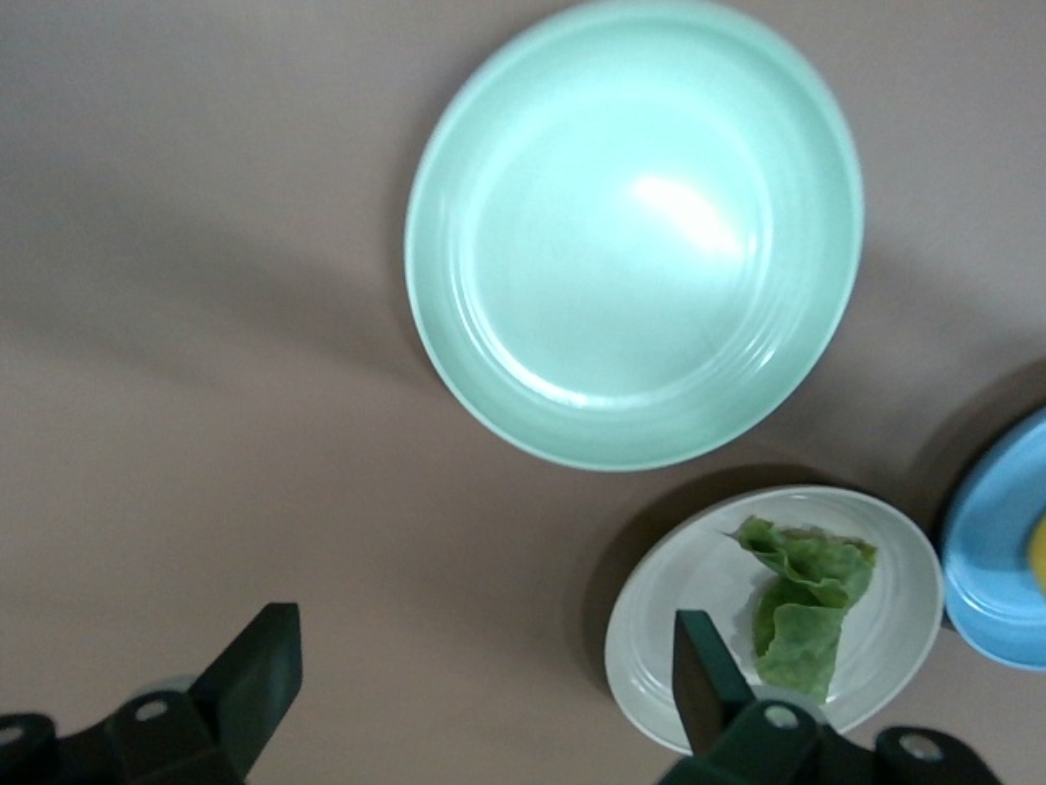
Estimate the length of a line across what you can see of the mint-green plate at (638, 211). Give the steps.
Physical size ~ 19.7 cm
Edge pixels: (407, 236), (860, 236)
Size in the image = 860 - 407 = 453 px
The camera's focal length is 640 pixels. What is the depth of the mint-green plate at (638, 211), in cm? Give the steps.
Distance from the camera = focal length * physical size / size in the image = 640 * 19.7 / 453 = 27.8 cm
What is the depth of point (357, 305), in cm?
29.7
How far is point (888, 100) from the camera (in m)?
0.283
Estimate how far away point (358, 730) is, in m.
0.395
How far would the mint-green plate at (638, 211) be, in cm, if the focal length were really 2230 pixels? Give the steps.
Distance from the camera = focal length * physical size / size in the image = 2230 * 19.7 / 453 = 97.0 cm
